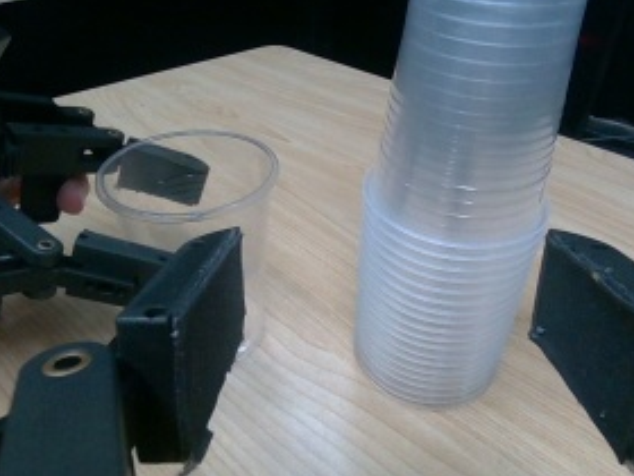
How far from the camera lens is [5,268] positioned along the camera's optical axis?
0.159 m

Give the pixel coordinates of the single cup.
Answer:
[191, 209]

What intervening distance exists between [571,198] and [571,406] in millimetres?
198

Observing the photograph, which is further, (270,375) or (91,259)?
(270,375)

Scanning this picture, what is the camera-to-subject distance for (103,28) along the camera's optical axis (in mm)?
975

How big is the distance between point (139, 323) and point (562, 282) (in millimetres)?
74

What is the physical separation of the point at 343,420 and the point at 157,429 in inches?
5.84

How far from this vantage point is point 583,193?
1.218 ft

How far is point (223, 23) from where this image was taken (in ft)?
4.018

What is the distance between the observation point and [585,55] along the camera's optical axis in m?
1.594

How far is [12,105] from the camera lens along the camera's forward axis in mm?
220

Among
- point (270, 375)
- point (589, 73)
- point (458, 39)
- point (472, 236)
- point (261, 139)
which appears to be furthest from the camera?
point (589, 73)

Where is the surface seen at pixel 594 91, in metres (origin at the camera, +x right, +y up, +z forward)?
(0.906, 0.477, 1.559)

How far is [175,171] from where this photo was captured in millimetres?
215

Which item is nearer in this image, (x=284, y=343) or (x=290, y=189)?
(x=284, y=343)

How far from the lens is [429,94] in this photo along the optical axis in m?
0.151

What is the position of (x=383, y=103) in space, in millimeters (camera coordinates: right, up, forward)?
(70, 141, 513)

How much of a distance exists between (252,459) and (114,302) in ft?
0.271
